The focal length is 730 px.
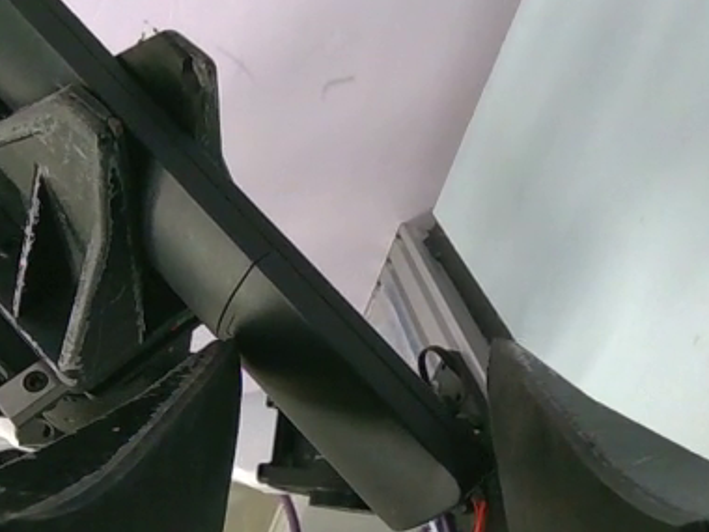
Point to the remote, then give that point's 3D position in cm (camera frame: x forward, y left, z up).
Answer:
(194, 230), at (13.9, 3.0, 0.7)

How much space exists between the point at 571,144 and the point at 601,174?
0.05m

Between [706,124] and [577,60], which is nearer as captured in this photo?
[706,124]

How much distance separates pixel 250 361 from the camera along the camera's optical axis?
0.15 m

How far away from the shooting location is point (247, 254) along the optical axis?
0.437 feet

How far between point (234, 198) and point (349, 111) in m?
0.57

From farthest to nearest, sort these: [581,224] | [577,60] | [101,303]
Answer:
[577,60]
[581,224]
[101,303]

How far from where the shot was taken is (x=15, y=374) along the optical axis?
0.625 ft

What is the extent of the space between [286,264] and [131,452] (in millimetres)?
52

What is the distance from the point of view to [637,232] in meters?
0.42

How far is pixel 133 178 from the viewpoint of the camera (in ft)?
0.47

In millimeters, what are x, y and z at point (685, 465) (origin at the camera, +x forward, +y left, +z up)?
(82, -38, -23)

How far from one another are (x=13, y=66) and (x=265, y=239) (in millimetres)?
72

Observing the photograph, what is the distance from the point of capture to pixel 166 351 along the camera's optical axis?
0.20 m

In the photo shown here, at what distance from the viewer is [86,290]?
0.516ft

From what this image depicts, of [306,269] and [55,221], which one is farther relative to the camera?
[55,221]

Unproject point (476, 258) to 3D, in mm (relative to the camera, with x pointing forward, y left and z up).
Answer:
(607, -102, 6)

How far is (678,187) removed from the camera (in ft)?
1.30
